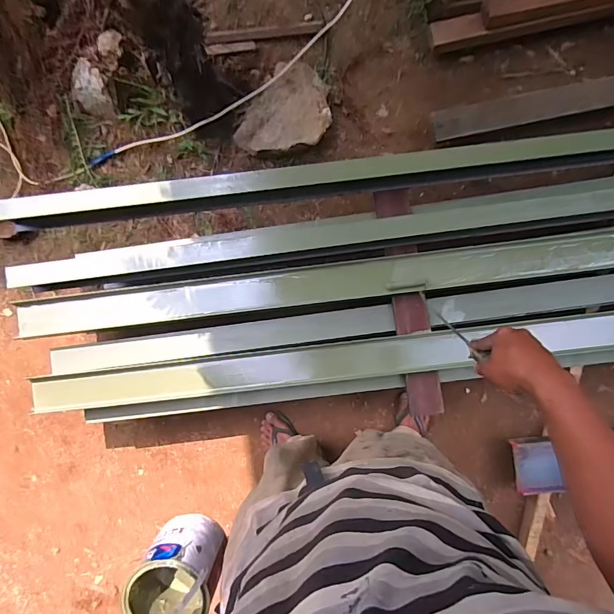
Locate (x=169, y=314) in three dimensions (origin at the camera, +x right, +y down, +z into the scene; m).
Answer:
(-0.368, 0.027, 1.126)

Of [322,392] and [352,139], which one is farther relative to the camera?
[352,139]

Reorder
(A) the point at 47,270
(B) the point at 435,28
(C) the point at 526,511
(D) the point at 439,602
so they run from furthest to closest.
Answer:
(B) the point at 435,28, (C) the point at 526,511, (A) the point at 47,270, (D) the point at 439,602

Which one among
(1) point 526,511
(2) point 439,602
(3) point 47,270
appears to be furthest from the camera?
(1) point 526,511

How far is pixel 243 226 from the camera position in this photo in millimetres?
1435

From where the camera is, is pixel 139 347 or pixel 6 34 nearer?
pixel 139 347

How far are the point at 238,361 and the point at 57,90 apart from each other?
1.103 m

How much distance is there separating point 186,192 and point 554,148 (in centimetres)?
115.5

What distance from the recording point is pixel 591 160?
139.2cm

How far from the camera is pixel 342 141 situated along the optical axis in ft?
4.770

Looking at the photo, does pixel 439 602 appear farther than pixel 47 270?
No

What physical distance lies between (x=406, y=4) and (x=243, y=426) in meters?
1.460

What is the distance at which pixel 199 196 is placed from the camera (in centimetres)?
110.4

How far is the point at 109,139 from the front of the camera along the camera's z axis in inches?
57.91

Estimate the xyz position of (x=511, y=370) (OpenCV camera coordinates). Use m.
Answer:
(0.255, 0.082, 0.513)

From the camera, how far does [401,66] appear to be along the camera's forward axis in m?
1.473

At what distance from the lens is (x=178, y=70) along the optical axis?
3.858ft

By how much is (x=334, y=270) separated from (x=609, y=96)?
101.4cm

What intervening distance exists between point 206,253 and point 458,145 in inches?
35.07

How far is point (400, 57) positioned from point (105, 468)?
1.675 meters

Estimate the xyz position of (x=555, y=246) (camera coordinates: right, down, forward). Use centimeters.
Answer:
(64.3, -14.8, 110.3)

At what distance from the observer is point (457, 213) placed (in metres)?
1.058

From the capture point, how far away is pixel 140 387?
1.111m
